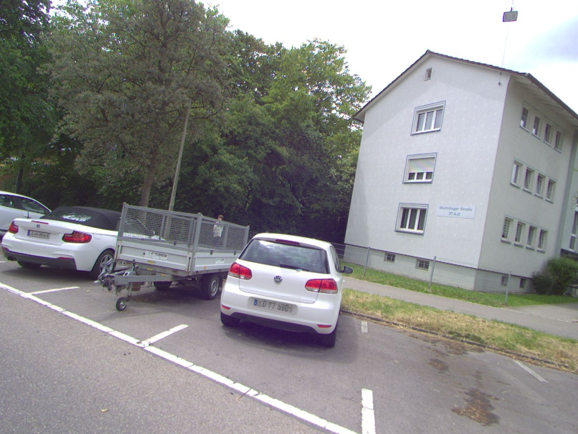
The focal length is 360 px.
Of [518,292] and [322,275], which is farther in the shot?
[518,292]

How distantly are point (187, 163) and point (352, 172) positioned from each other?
470 inches

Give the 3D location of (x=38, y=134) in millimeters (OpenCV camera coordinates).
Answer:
(-15600, -4909, 22579)

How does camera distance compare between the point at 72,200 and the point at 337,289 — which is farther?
the point at 72,200

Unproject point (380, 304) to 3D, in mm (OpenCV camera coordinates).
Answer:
(2200, 2011, 8464)

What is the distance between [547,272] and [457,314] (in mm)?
14641

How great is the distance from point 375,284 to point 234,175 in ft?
28.6

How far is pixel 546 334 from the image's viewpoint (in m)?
7.55

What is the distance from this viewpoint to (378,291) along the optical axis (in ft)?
36.4

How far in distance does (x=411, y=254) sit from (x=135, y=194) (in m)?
15.6

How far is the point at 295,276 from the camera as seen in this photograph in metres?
4.72

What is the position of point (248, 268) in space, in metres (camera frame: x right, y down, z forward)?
(-0.56, 0.68, 4.89)

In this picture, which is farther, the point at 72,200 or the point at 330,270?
the point at 72,200

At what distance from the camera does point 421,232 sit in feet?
60.7

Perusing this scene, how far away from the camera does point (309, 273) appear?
4.73 meters

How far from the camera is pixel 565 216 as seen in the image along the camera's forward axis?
19511 millimetres

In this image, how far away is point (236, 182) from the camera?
1754 centimetres

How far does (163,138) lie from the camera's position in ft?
41.7

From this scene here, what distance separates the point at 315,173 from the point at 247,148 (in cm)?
491

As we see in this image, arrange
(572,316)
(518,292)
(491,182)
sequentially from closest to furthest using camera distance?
(572,316), (491,182), (518,292)

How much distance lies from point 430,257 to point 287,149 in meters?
9.58

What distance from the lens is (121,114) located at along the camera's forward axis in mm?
11390

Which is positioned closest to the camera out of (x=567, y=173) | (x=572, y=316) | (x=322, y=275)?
(x=322, y=275)
